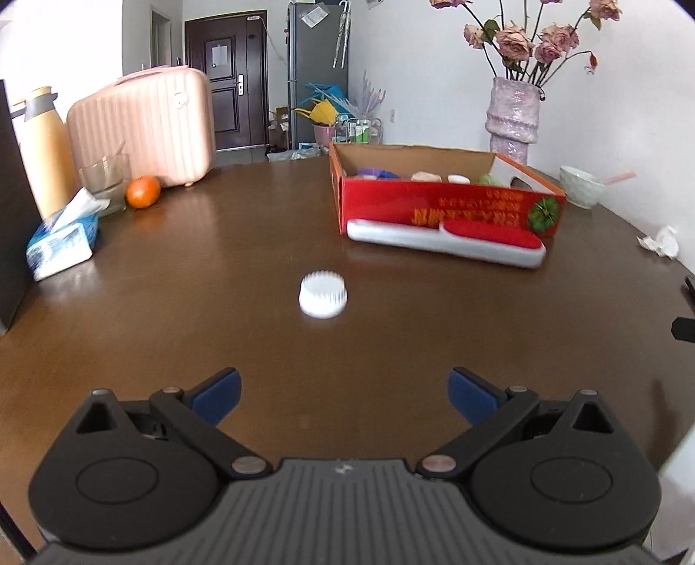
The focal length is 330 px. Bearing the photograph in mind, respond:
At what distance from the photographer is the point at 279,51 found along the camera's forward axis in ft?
11.676

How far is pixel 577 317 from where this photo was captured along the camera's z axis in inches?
10.34

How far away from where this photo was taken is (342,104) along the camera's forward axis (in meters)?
2.234

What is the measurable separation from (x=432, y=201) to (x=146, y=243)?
0.369 meters

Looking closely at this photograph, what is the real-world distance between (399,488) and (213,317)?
0.794ft

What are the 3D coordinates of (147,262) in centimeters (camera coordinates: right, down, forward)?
(-23.3, -3.3, 33.0)

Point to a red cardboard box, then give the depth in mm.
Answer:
(442, 204), 366 mm

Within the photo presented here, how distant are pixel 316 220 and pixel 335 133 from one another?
2.143 m

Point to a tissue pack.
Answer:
[61,245]

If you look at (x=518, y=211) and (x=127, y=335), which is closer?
(x=127, y=335)

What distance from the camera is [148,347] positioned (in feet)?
0.747

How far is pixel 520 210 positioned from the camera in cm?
37.5

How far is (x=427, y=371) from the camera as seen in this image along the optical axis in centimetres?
21.9

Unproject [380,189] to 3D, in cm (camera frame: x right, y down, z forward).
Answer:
(3.9, -11.3, 34.9)

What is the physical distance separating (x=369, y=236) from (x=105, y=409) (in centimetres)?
31.3

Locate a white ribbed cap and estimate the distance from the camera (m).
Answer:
(323,295), 0.262 m

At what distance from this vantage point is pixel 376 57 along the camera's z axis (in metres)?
1.893

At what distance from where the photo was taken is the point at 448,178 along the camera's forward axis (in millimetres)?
547

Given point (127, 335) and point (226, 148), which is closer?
point (127, 335)

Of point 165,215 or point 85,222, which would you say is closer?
point 85,222
